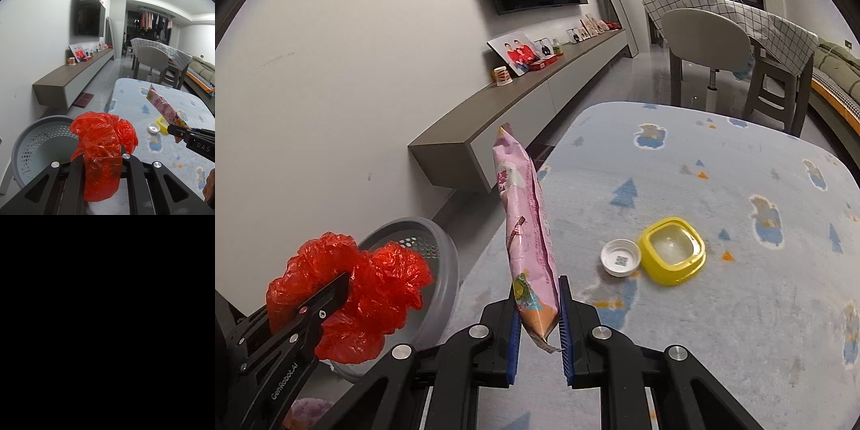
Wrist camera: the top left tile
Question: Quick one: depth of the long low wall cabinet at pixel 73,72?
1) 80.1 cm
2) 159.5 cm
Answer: 1) 80.1 cm

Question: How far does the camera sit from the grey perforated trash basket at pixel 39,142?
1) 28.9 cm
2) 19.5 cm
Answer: 1) 28.9 cm

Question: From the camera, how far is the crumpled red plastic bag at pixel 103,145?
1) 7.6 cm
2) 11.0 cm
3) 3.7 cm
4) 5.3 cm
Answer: 1) 7.6 cm

